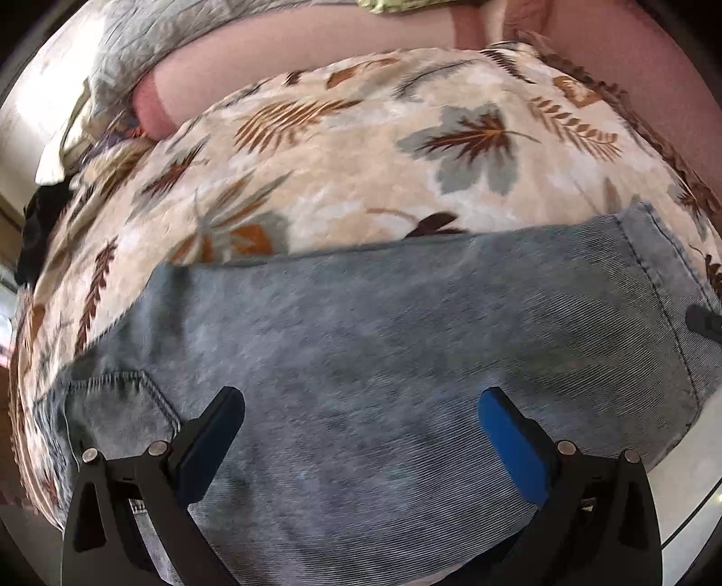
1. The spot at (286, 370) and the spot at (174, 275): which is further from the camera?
It would be the spot at (174, 275).
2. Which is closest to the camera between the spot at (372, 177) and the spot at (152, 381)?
the spot at (152, 381)
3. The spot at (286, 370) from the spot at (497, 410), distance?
Approximately 0.103 m.
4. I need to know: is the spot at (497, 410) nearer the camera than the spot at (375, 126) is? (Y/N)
Y
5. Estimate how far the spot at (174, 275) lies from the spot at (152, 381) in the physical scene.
Somewhere around 0.080 m.
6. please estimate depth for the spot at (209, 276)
It's roughly 0.173 m from the lens.
